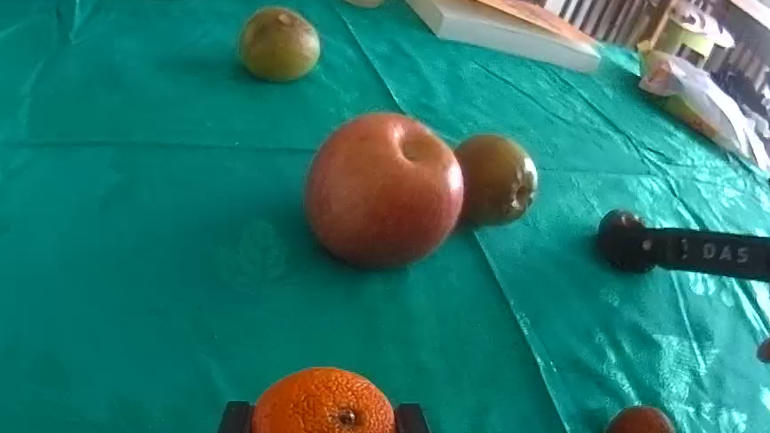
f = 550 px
(1) Someone says the book at (462, 14) is farther from the camera than the red apple at (383, 181). Are they right?
Solution: Yes.
(2) If you tore the picture into two strips with a vertical tear separating the book at (462, 14) from the small orange at (324, 426), which strip would the book at (462, 14) be on, the right or left strip?
Solution: Right.
(3) Lowering the maximum range of a depth filter until one of the red apple at (383, 181) or the small orange at (324, 426) is dropped, which goes first?
Solution: The red apple.
(4) Picture this frame reflected across its vertical center line. On which side of the book at (462, 14), left or right, does the small orange at (324, 426) land?
Solution: Right.
(5) If I'm setting the red apple at (383, 181) down, will it need more room than the small orange at (324, 426)?
Solution: Yes.
(6) Would someone be mistaken to describe the small orange at (324, 426) as bigger than the red apple at (383, 181)?
Solution: Yes.
